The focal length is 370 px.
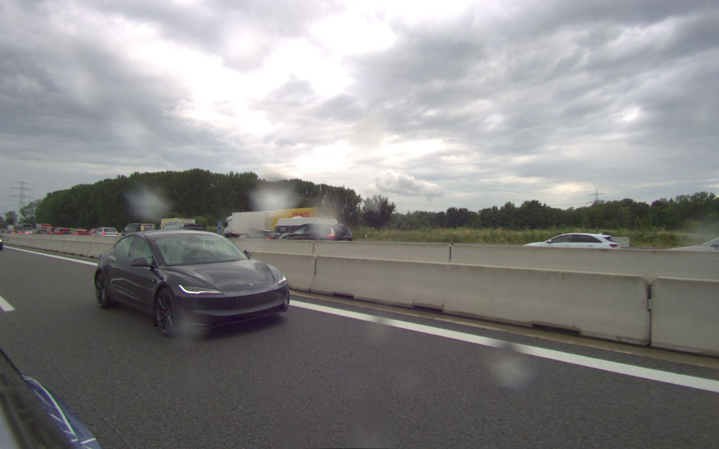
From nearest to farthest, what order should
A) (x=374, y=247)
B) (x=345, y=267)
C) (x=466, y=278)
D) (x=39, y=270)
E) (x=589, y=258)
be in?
1. (x=466, y=278)
2. (x=345, y=267)
3. (x=589, y=258)
4. (x=374, y=247)
5. (x=39, y=270)

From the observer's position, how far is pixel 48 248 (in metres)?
27.2

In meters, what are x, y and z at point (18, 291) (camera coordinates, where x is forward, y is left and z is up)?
(9.07, 8.15, -1.61)

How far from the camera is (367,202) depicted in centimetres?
7163

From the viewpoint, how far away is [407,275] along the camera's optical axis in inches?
268

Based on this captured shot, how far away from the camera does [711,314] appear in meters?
4.21

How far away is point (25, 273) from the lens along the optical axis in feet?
42.6

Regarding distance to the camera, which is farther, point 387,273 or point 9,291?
point 9,291

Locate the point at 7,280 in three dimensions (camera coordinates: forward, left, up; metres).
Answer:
(11.42, 10.59, -1.69)

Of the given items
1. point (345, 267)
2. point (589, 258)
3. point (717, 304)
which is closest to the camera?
point (717, 304)

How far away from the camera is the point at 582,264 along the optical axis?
8.81 m

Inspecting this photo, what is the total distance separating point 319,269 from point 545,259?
18.6 feet

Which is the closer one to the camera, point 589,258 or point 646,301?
point 646,301

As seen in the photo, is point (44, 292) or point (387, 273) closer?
point (387, 273)

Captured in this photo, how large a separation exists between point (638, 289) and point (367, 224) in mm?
67750

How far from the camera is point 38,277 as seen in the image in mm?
12063

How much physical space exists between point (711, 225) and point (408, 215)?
42032mm

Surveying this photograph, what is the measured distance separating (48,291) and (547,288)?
1078cm

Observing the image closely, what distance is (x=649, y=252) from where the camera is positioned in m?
8.04

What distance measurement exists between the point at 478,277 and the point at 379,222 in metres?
64.3

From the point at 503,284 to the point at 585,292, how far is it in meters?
1.07

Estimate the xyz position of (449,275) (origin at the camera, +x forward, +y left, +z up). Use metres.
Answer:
(6.28, -1.61, -0.86)

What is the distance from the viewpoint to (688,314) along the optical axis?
4.32 metres
